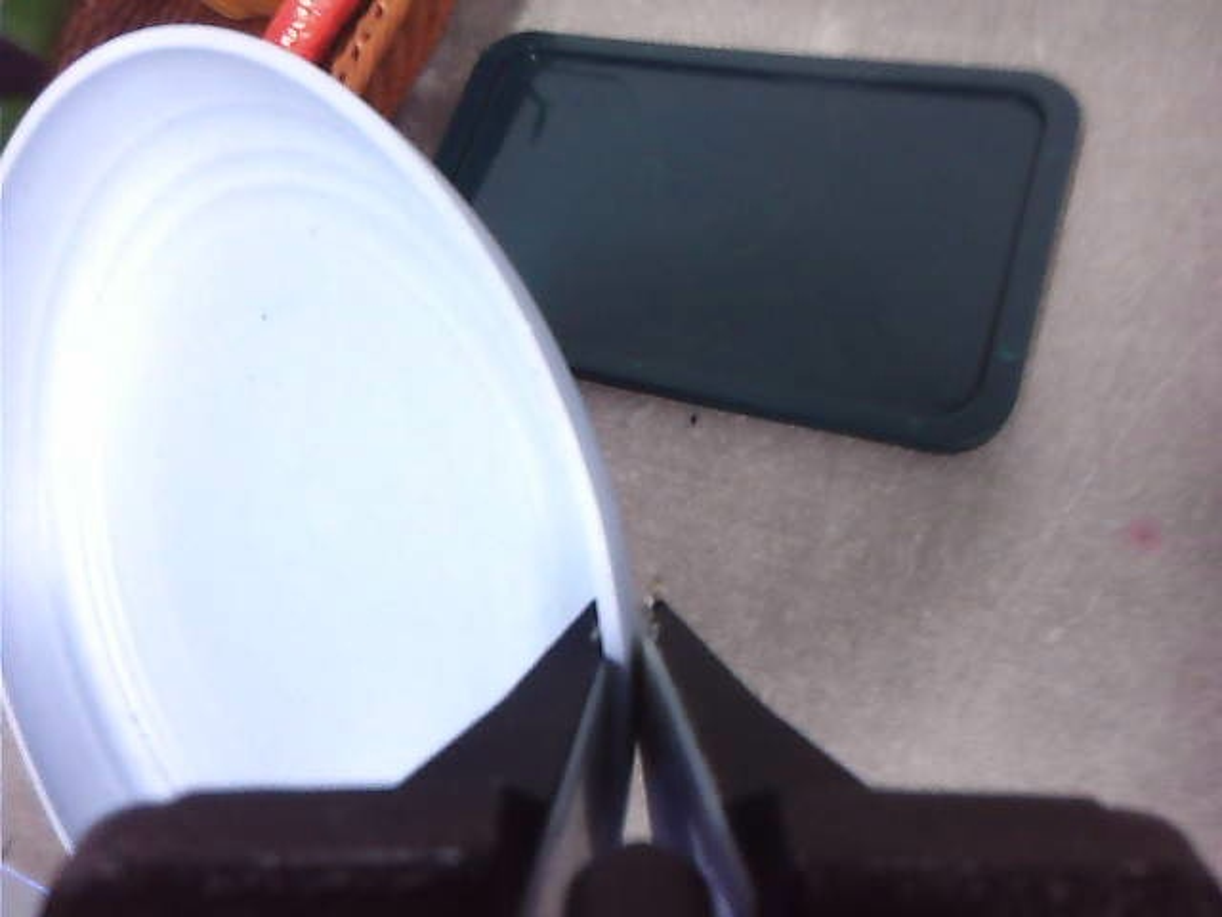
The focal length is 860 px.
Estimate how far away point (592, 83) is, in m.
0.408
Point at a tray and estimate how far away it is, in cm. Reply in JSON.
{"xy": [764, 218], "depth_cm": 36.0}
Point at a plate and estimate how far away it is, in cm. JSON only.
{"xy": [289, 440], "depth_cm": 17.7}
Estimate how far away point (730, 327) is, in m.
0.348
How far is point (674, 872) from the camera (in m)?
0.072
